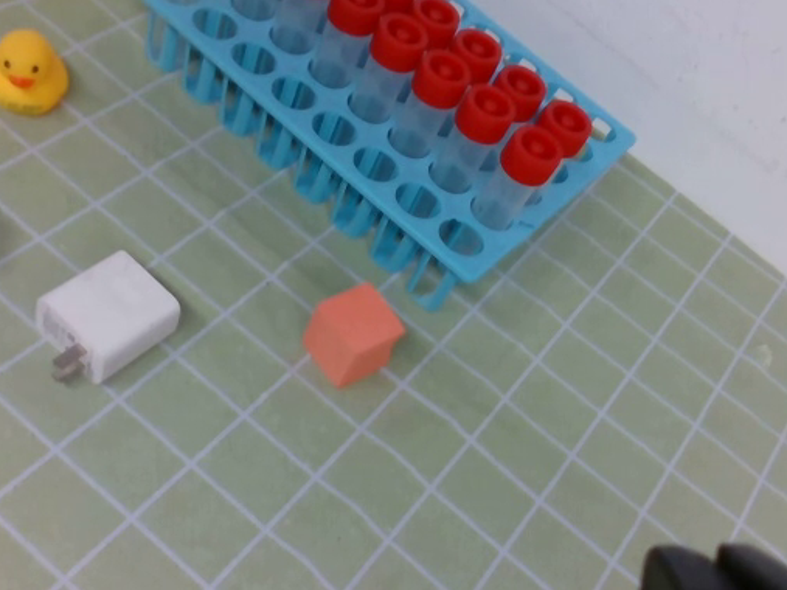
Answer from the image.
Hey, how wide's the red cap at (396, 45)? 2.6 centimetres
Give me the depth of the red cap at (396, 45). 48.3 centimetres
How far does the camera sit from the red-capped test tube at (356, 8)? 48.8 centimetres
